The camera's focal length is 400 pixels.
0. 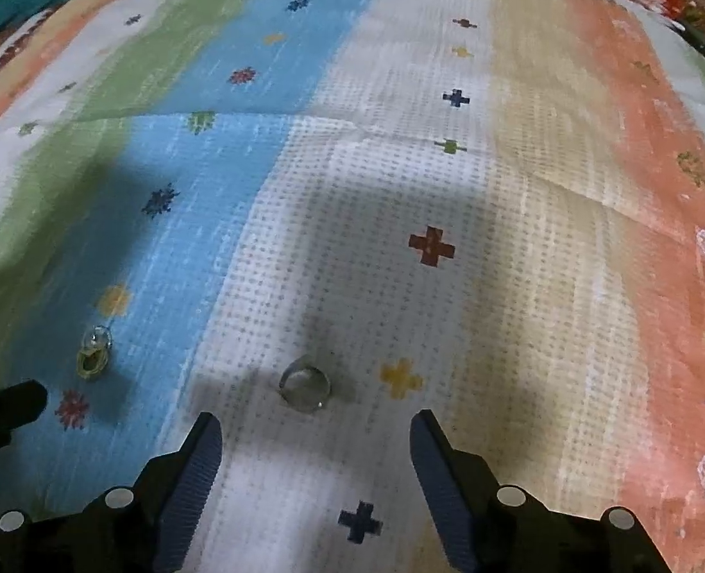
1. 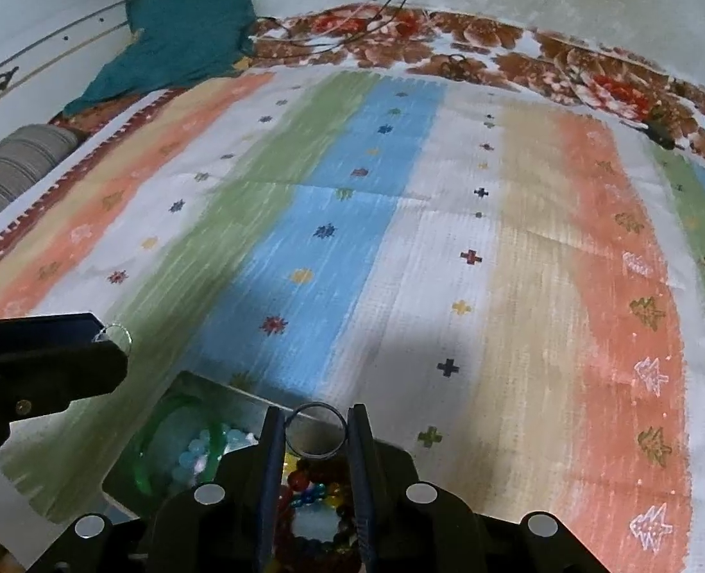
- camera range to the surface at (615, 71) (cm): 65.1
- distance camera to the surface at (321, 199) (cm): 42.1
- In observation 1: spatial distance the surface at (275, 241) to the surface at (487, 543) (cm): 34.8
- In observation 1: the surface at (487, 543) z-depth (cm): 6.4
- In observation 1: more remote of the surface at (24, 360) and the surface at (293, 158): surface at (293, 158)
